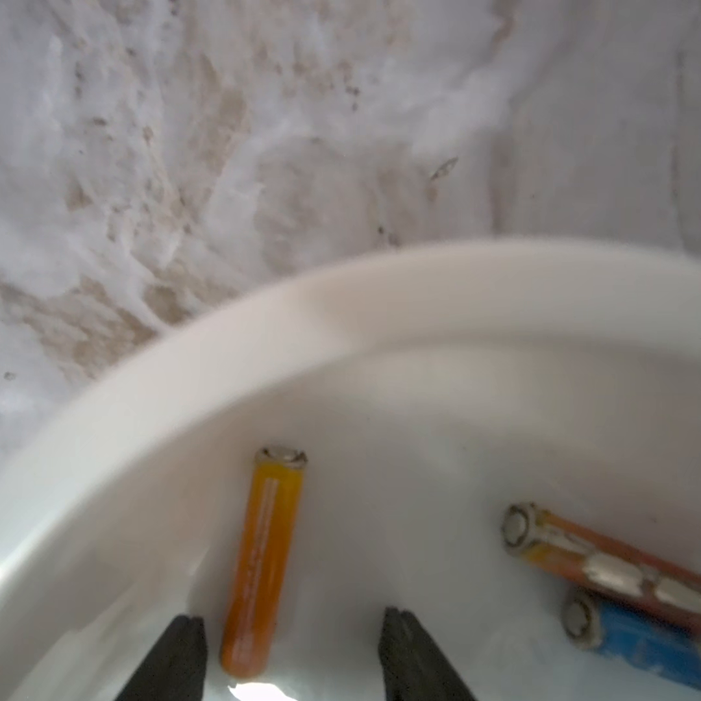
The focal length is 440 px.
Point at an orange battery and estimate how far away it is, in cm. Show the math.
Location: (263, 562)
Edges: (241, 678), (283, 448)
Size in the image = √((283 − 241)² + (678 − 448)²) = 234 px
Physical size ≈ 4.8 cm
Depth = focal length × physical size ÷ size in the image = 440 × 4.8 ÷ 234 = 9.0 cm
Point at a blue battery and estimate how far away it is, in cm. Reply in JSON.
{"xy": [685, 658], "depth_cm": 8.3}
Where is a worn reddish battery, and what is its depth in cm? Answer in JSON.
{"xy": [619, 569], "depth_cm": 8.5}
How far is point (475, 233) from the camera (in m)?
0.090
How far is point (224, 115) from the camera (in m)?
0.089
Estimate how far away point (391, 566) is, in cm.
9.4
